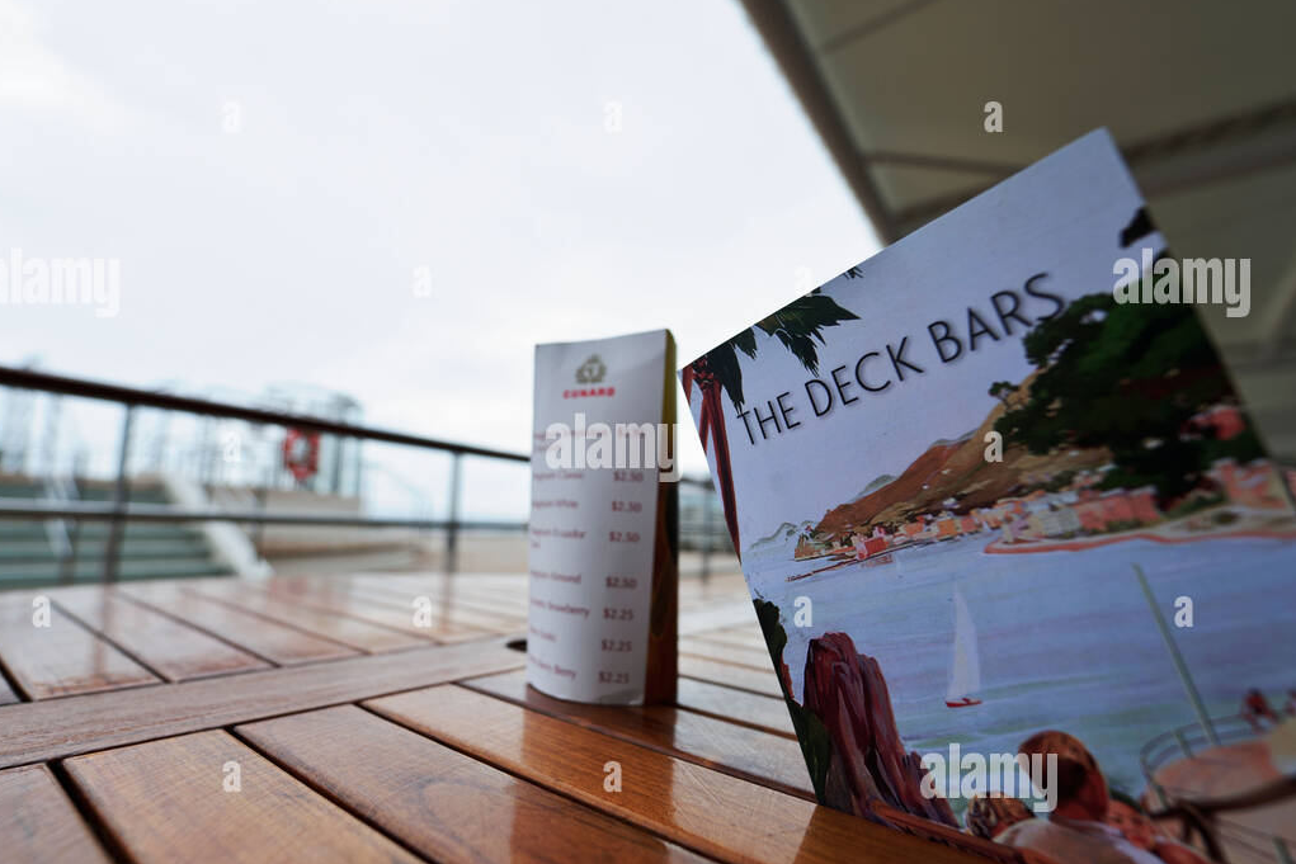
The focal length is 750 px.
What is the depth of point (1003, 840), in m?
0.696
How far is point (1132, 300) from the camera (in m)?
0.553
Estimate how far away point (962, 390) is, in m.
0.656
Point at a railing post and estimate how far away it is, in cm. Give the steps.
Position in the image: (119, 497)
Edge pixels: (109, 582), (130, 402)
Size in pixels = √((130 − 109)² + (582 − 402)²) = 181 px
Actual size ≈ 65.0 cm
Depth = focal length × actual size / size in pixels = 750 × 65.0 / 181 = 269.3 cm
